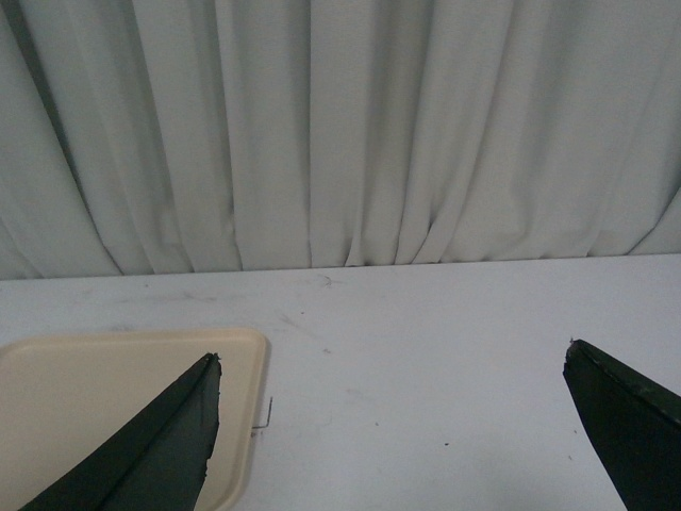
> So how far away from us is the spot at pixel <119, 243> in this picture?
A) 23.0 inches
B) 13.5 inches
A
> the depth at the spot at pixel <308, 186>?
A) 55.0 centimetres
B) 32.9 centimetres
A
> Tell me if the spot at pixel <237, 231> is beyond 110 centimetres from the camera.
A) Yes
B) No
B
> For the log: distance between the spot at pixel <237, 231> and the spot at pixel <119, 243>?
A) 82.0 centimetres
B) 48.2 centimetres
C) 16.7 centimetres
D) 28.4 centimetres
C
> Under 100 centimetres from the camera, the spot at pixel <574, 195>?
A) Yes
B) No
A
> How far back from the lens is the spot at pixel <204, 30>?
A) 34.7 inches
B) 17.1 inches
B
